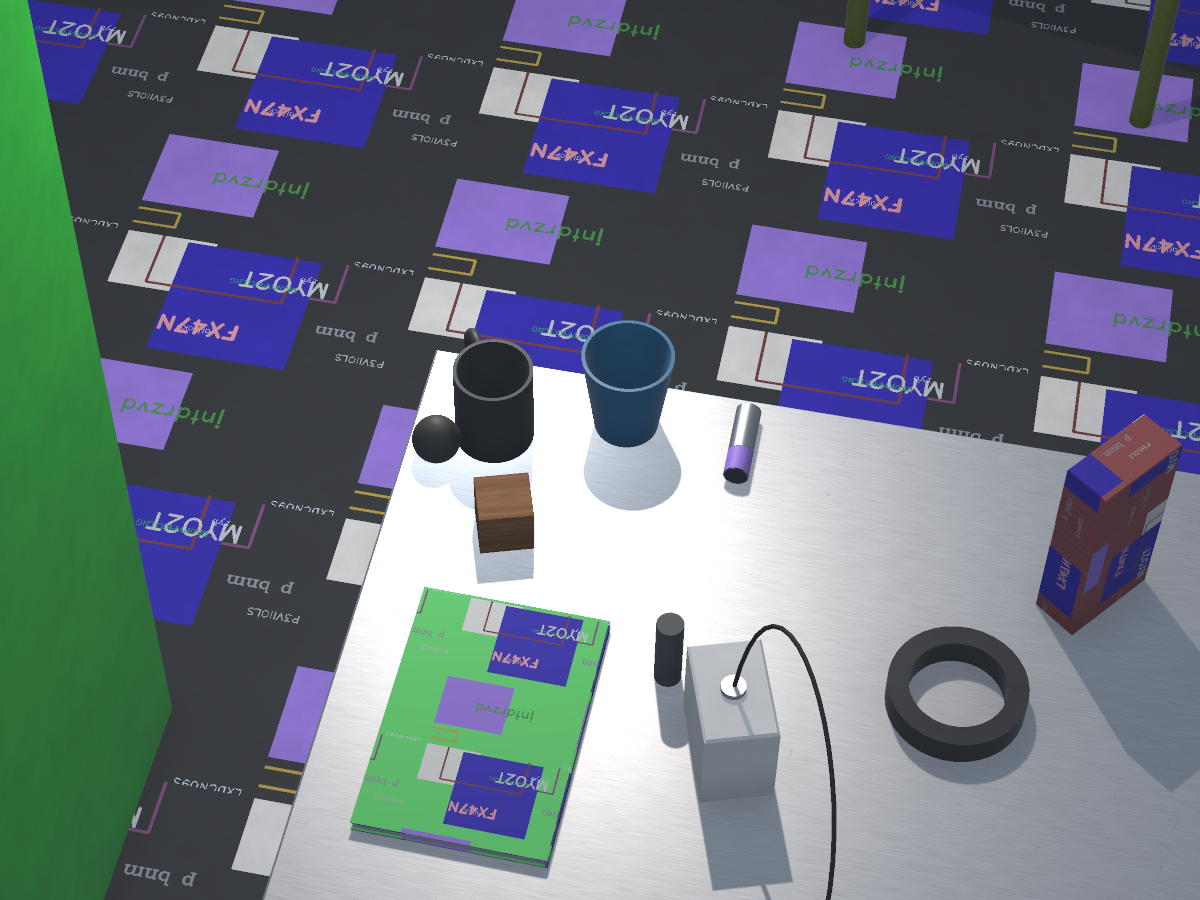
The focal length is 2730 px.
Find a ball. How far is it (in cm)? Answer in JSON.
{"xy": [436, 438], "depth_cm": 220.6}
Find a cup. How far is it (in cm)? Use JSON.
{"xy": [627, 380], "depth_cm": 226.3}
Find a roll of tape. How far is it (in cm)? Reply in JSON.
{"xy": [942, 734], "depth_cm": 205.0}
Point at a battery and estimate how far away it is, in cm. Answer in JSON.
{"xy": [742, 443], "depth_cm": 222.6}
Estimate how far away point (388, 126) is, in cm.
342.2
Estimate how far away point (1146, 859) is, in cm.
201.3
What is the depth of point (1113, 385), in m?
3.17
